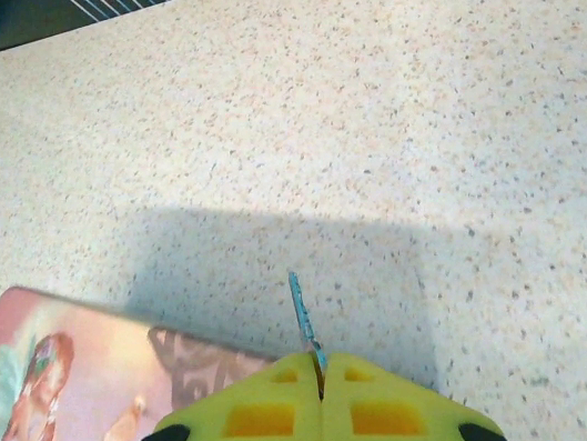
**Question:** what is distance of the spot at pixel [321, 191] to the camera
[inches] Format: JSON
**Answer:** {"answer_in": 10.7}

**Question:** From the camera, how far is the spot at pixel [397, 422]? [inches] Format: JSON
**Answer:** {"answer_in": 2.9}

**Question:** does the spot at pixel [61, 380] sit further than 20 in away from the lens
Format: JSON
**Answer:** {"answer": false}

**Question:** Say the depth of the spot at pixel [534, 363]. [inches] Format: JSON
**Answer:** {"answer_in": 7.4}

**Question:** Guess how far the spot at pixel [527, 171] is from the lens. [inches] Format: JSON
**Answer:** {"answer_in": 8.3}

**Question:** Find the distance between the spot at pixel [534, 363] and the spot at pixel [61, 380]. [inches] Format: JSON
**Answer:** {"answer_in": 8.7}

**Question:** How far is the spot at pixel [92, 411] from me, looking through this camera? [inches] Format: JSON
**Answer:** {"answer_in": 7.8}

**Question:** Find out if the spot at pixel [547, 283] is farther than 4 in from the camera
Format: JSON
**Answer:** {"answer": true}

